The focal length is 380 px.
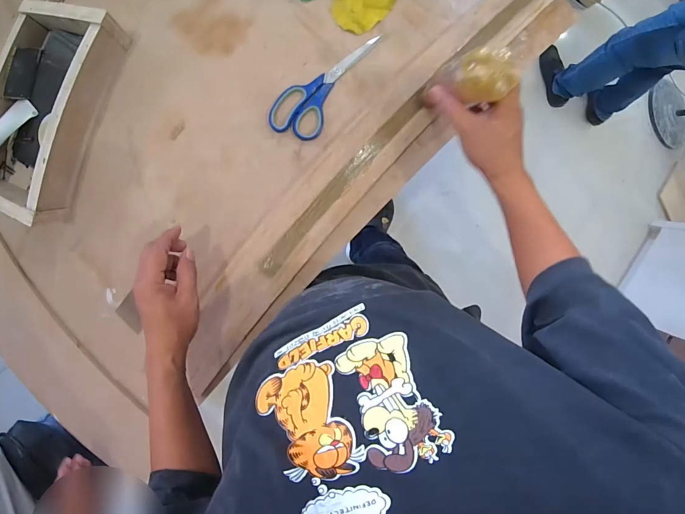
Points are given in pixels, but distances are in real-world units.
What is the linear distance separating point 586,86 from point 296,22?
1.258 m

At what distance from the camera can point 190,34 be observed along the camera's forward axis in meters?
0.458

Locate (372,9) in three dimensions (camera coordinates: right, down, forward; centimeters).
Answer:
(3.1, -36.6, 47.6)

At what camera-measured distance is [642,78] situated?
1.029 metres

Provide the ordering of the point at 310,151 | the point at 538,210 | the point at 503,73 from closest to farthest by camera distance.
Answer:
1. the point at 503,73
2. the point at 538,210
3. the point at 310,151

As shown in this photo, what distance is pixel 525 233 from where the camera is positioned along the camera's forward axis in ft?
1.243

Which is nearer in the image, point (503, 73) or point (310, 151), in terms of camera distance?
point (503, 73)

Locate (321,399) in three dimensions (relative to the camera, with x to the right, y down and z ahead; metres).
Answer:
(-0.018, 0.107, 0.274)

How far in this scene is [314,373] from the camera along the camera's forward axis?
0.957 ft

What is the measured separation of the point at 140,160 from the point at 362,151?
0.319 metres

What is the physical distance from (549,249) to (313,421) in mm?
296

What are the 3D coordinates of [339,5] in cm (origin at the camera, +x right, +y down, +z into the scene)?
(-1.9, -36.6, 47.0)

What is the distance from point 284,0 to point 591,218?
1623 millimetres

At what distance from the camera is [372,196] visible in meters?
0.525

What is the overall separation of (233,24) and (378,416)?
1.732ft

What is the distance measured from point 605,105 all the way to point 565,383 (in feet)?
5.301

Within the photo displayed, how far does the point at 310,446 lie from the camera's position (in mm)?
248

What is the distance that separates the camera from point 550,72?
127.7 centimetres

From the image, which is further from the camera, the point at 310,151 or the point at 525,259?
the point at 310,151

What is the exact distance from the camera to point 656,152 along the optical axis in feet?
4.804

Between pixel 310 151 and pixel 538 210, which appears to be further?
pixel 310 151

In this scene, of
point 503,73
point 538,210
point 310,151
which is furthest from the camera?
point 310,151

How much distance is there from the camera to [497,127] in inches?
14.01
